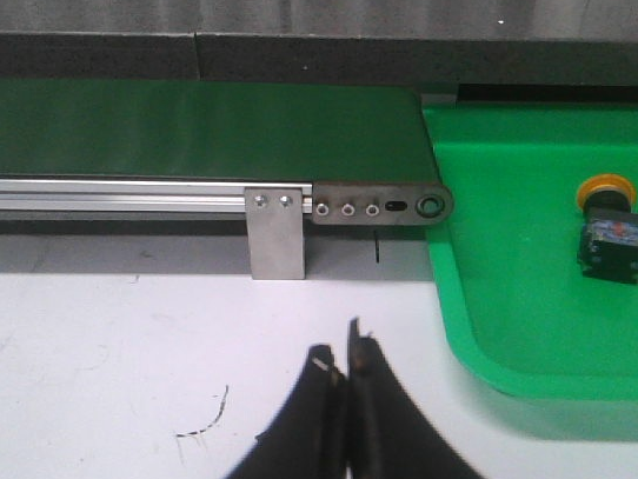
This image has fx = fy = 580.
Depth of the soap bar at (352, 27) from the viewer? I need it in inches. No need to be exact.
I don't see the soap bar anywhere in the frame.

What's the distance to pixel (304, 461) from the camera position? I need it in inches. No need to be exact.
roughly 3 in

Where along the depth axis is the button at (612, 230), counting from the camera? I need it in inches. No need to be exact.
roughly 14 in

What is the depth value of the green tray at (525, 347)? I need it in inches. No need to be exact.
roughly 13 in

